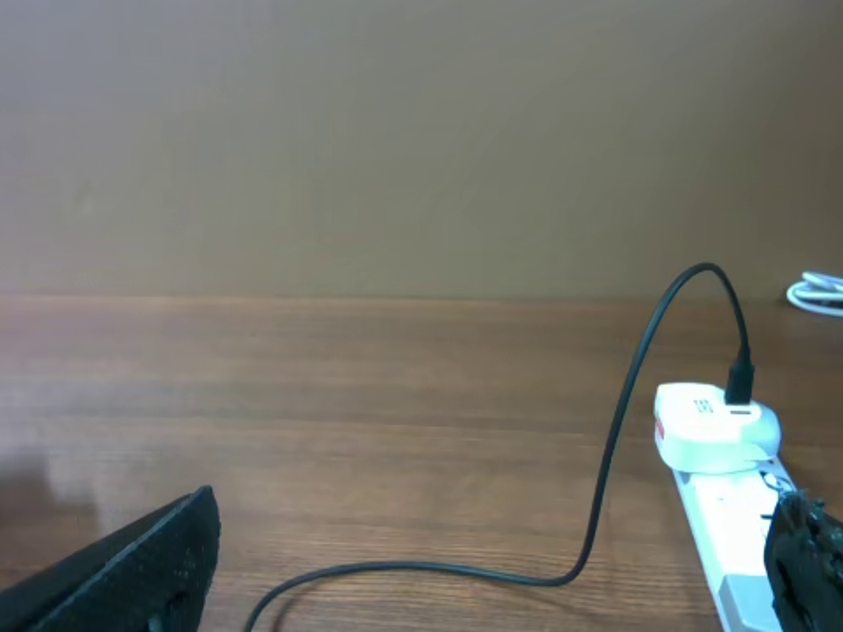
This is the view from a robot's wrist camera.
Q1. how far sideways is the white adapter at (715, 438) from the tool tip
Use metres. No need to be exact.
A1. 0.13m to the right, roughly.

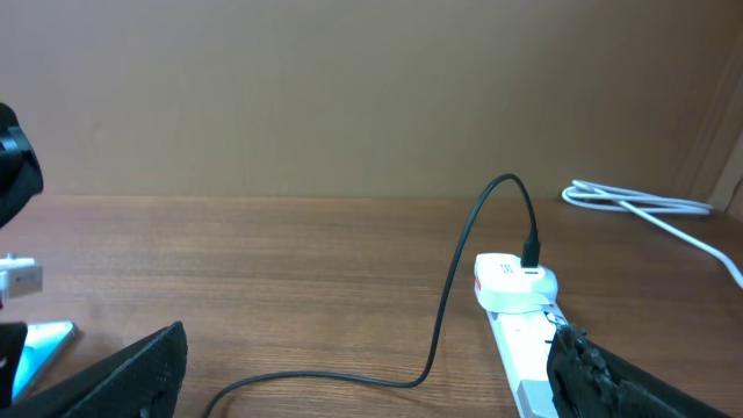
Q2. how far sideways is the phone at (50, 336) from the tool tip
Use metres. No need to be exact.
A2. 0.29m to the left, roughly.

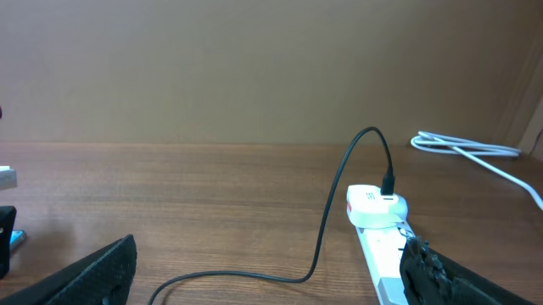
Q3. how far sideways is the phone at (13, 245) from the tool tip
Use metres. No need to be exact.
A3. 0.32m to the left, roughly.

